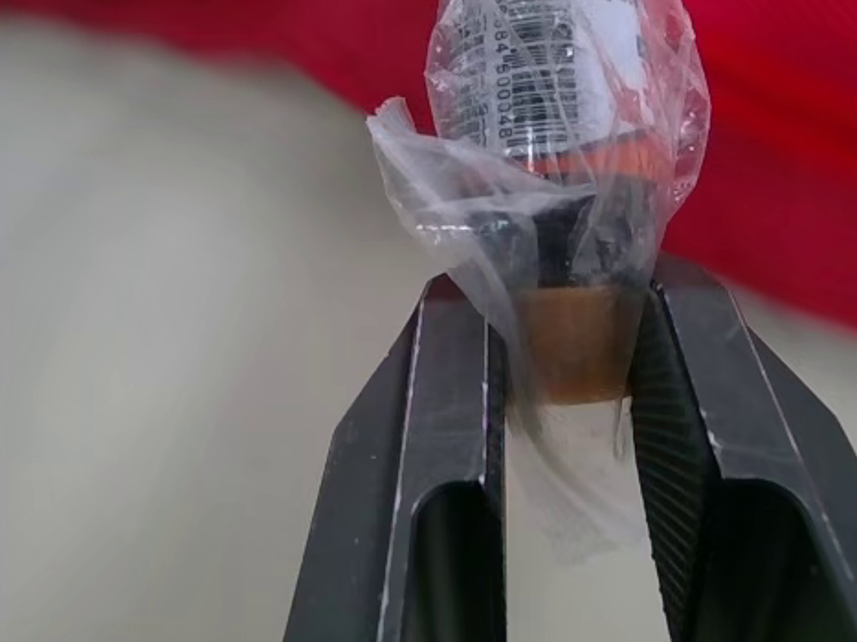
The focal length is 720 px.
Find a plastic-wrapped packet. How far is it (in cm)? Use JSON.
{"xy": [555, 175], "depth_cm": 7.8}
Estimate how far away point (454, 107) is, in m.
0.09
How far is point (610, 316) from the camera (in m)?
0.08
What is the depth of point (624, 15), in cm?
9.2
